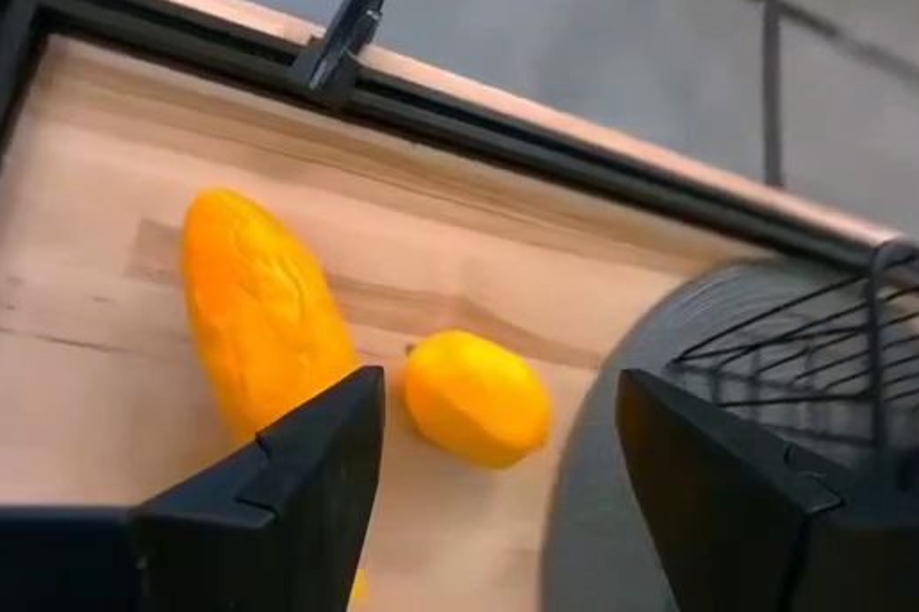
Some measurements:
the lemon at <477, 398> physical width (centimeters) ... 6
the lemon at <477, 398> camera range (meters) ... 0.22
